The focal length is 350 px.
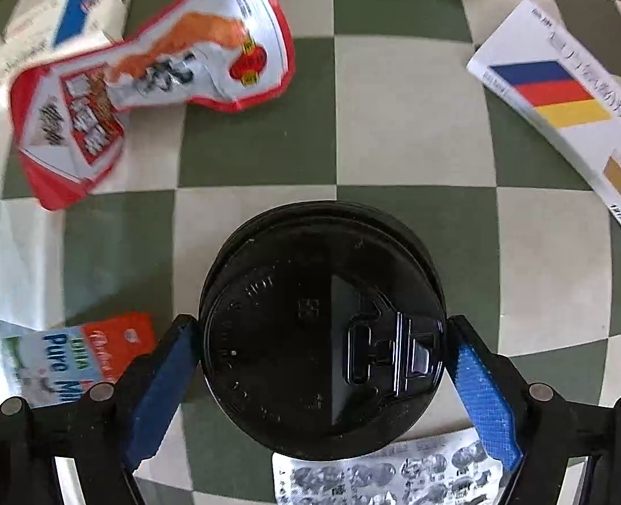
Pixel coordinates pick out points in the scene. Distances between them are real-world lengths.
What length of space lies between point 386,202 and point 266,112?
6.8cm

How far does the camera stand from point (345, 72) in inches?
5.86

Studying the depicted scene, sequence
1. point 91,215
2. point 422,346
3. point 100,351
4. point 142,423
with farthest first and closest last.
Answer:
point 91,215, point 100,351, point 422,346, point 142,423

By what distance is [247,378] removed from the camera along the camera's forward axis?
0.336 ft

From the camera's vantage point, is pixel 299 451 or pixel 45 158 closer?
pixel 299 451

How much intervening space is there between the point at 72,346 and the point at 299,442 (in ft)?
0.343

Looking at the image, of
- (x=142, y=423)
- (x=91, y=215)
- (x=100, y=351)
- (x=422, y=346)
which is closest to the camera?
(x=142, y=423)

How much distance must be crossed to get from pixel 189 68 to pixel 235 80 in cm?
2.5

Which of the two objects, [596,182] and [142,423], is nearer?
[142,423]

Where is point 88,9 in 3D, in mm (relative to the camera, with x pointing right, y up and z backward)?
(-143, 149, -148)

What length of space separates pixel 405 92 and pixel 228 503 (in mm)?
222

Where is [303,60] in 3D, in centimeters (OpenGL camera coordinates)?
(-0.4, 9.1, -15.0)

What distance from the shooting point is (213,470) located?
5.75 inches

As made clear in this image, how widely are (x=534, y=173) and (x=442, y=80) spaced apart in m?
0.064

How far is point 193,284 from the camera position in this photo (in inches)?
5.90

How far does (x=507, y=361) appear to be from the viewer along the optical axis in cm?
8.2

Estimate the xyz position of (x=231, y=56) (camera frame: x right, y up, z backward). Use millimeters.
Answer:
(-36, 87, -137)

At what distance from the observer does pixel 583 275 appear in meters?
0.137

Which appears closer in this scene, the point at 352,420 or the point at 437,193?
the point at 352,420

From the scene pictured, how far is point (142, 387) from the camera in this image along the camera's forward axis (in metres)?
0.076

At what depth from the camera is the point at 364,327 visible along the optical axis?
9.7 centimetres

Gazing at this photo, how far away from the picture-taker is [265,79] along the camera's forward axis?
14.0 centimetres

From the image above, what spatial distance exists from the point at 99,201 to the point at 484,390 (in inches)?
7.16
